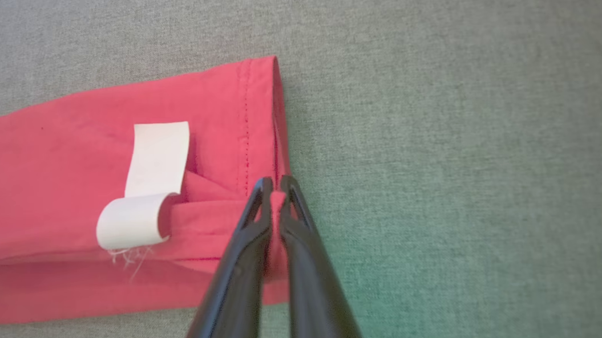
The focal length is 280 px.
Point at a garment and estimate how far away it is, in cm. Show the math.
Pixel: (13, 182)
Opposite edges: (78, 93), (109, 314)
Size in the image = sqrt((109 - 78)^2 + (314 - 93)^2) = 223 px
True size: about 12.0 cm
Distance from the camera = focal length * true size / size in the image = 280 * 12.0 / 223 = 15.1 cm
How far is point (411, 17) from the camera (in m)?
0.14
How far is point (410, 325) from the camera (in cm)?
12.0
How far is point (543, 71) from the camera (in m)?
0.12
